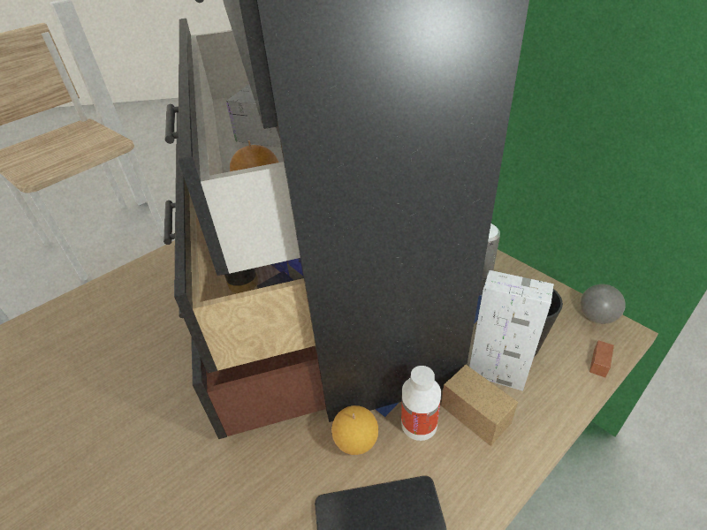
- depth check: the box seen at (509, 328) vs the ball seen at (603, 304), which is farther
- That would be the ball.
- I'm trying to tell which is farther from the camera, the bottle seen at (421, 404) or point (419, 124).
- The bottle seen at (421, 404) is further.
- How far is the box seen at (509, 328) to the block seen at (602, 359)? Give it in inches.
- Around 7.6 inches, point to point.
